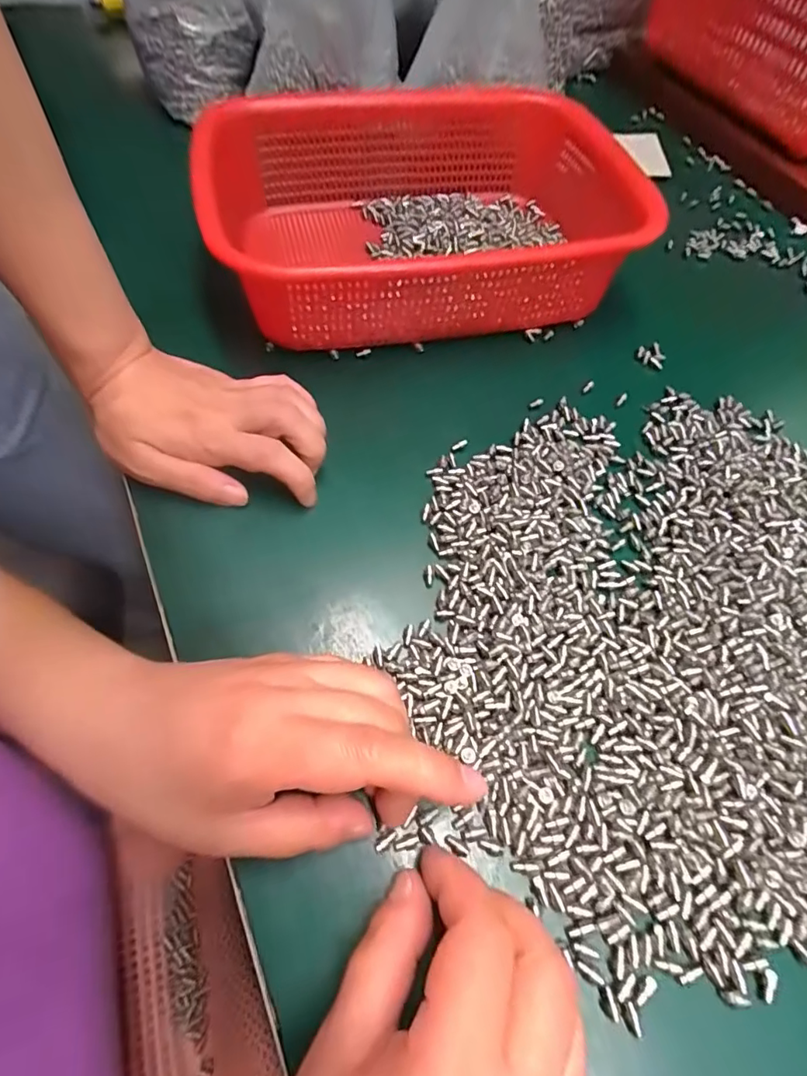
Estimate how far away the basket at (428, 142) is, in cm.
37.2
